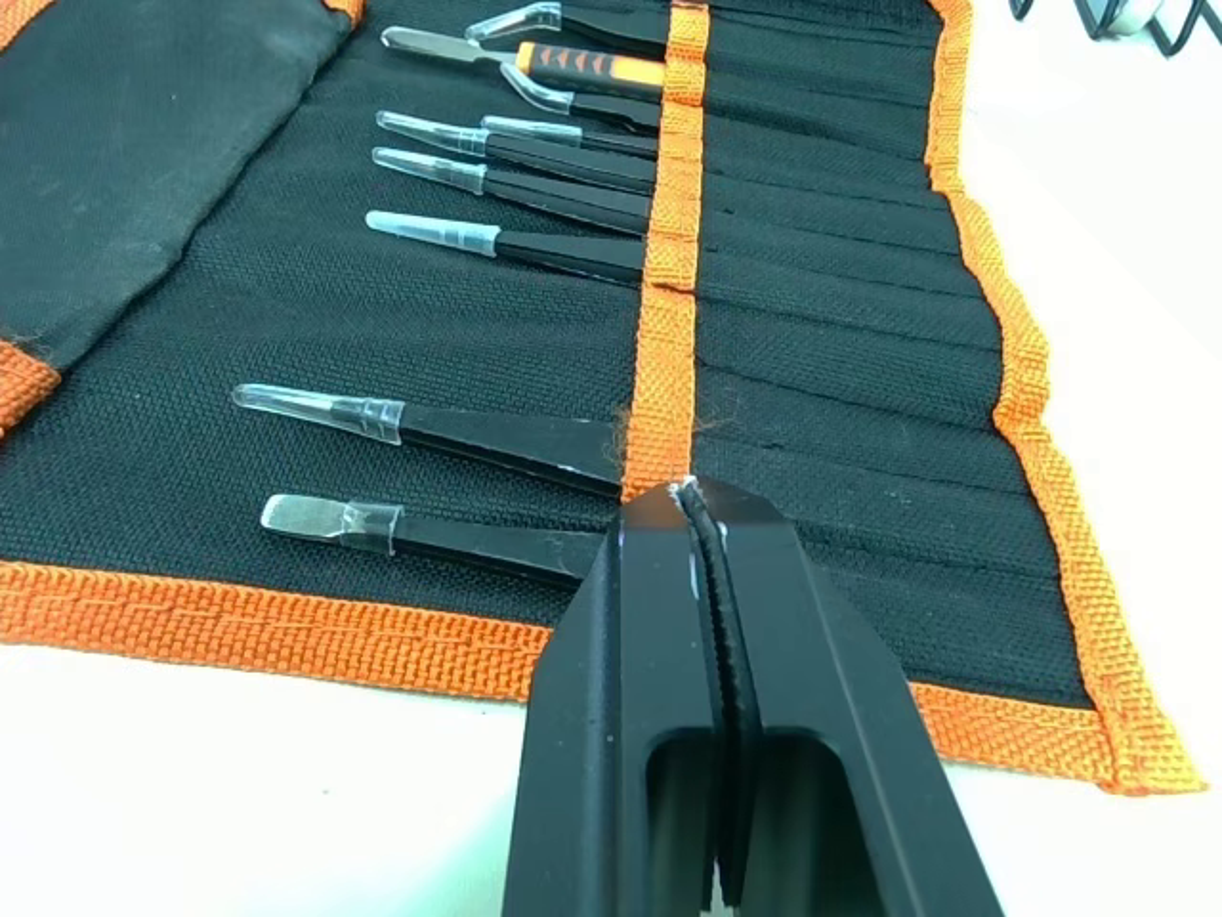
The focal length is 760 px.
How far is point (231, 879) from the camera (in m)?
0.081
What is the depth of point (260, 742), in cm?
8.9
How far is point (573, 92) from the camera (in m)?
0.180
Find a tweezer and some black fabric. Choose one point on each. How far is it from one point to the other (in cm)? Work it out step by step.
Tweezer: at (621, 211), depth ≈ 15.0 cm
Black fabric: at (850, 362), depth ≈ 13.1 cm
Offset in the image plane ≈ 5.1 cm
Depth offset = 15.0 - 13.1 = 1.9 cm
Straight-line distance = √(offset in the image plane² + depth offset²) = √(5.1² + 1.9²) = 5.4 cm
